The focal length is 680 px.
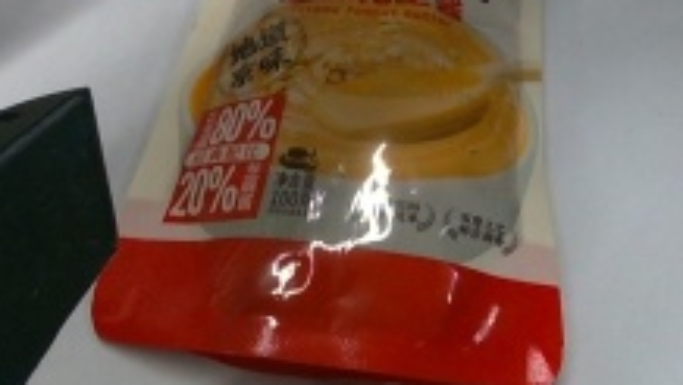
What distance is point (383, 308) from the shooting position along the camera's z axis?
0.415 feet

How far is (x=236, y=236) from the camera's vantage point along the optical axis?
0.135m

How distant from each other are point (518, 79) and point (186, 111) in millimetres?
79

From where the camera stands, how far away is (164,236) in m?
0.143

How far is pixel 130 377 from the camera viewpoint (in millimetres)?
138

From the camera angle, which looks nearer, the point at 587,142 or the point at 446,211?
the point at 446,211

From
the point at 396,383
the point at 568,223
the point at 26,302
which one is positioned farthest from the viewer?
the point at 568,223

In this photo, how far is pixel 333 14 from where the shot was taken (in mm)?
159

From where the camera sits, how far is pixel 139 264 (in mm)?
142

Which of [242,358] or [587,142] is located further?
[587,142]

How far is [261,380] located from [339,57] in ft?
0.229

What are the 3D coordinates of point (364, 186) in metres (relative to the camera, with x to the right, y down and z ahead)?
(0.005, -0.001, 0.136)

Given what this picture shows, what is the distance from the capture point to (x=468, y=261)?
0.429 ft

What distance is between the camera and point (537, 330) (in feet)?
0.424

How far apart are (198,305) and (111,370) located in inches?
0.91

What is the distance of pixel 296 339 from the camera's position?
0.126 metres

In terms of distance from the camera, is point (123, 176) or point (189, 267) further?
point (123, 176)

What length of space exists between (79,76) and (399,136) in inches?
3.43

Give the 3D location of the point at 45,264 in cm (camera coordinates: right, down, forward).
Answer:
(-3.2, 0.8, 7.8)

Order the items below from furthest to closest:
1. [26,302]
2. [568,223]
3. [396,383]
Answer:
1. [568,223]
2. [396,383]
3. [26,302]

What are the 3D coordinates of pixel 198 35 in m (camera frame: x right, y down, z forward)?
(-0.037, -0.041, 0.176)

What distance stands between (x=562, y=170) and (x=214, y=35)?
3.66 inches

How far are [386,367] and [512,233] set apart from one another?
0.123 ft
